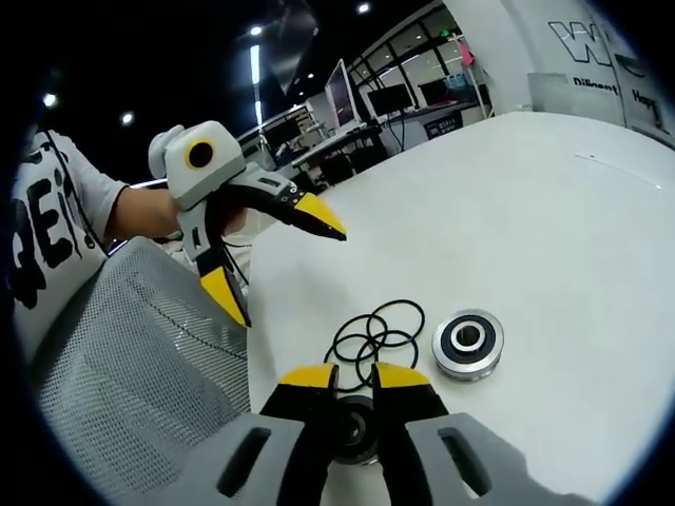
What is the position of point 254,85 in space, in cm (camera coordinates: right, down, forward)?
(-155.4, -290.6, 267.0)

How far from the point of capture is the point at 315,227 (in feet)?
0.574

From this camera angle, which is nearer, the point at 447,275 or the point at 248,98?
the point at 447,275

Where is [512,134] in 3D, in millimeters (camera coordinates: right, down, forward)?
(421, -318, 386)

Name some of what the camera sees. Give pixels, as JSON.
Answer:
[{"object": "grey mesh chair", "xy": [138, 358]}]

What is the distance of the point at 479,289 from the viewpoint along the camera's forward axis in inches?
5.60

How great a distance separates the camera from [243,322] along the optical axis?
0.134 m

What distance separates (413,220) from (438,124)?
1.997 metres

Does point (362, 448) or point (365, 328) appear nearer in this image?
point (362, 448)

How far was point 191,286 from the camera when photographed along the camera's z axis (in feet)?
0.758

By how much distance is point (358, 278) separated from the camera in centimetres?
21.8

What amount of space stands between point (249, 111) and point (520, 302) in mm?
5210

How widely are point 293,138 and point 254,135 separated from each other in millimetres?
2174

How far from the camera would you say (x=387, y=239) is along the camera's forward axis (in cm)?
25.1

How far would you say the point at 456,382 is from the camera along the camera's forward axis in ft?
0.332

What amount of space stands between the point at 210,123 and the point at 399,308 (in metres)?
0.221

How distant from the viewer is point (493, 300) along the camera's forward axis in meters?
0.129

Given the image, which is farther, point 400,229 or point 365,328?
point 400,229
